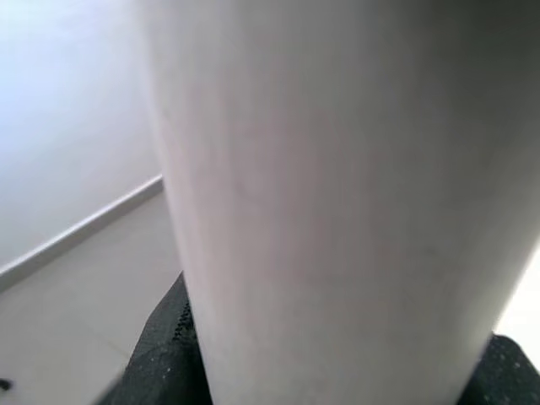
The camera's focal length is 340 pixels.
How far are the point at x=384, y=366 and the point at x=147, y=357 from each other in cm?

4.3

How far are the point at x=392, y=59 and the point at x=330, y=167 from each other in cm?

1.5

How far are the point at x=372, y=353 and the point at x=385, y=382 from each other in cm?

0.8

What's the range from the camera to the point at x=392, y=59 in cm?

4.2

Find the depth of the point at x=372, y=353. (Unit: cm)

6.0

